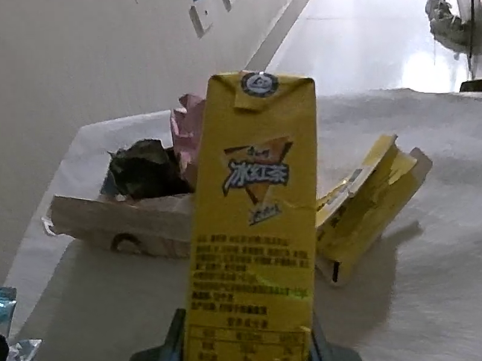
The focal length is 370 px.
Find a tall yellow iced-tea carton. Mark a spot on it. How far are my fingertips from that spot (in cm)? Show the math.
Where the fingertips would meet: pixel (247, 328), depth ≈ 12.9 cm
Tall yellow iced-tea carton: pixel (253, 269), depth ≈ 10.0 cm
Forward = object depth - fingertip depth = 10.0 - 12.9 = -2.9 cm
Right of the fingertips ≈ 0.1 cm
Down from the fingertips ≈ -2.5 cm
Total distance = √(forward² + right² + down²) = √((-2.9)² + 0.1² + (-2.5)²) = 3.8 cm
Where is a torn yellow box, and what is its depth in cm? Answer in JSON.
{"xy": [368, 216], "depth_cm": 26.0}
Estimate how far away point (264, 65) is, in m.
1.236
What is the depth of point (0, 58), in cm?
44.6
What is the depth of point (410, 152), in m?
0.289
